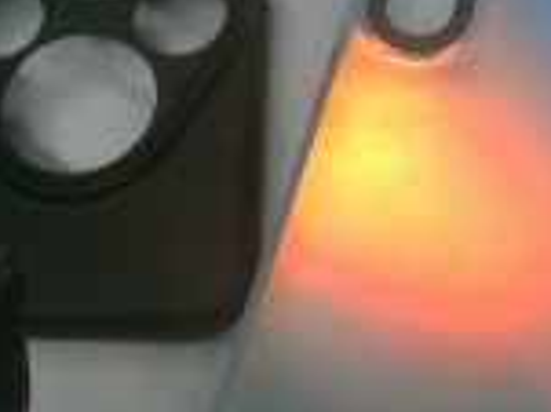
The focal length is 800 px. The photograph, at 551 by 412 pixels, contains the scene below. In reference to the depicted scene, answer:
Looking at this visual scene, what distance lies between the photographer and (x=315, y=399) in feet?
0.437

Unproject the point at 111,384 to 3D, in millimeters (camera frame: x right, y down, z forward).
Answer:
(-29, 32, 139)

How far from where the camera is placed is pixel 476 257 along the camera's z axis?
13.8 cm

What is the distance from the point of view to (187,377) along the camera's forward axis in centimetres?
13.8

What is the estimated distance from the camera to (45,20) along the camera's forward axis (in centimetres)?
15.5

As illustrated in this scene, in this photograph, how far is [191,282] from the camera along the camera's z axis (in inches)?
5.31

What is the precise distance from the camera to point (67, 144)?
149 mm

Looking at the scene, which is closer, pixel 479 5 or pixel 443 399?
pixel 443 399

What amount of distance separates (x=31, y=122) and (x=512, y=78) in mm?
90

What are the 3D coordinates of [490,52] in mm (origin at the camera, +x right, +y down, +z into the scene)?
(40, -29, 149)

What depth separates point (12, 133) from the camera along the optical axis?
0.488 feet

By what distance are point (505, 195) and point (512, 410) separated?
0.037m

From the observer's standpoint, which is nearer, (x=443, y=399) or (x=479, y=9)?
(x=443, y=399)

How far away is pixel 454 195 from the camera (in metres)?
0.141

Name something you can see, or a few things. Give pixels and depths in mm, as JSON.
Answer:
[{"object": "iridescent case", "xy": [461, 300], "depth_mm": 136}]

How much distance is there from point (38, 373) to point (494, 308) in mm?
81

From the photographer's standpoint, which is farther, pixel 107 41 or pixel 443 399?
pixel 107 41
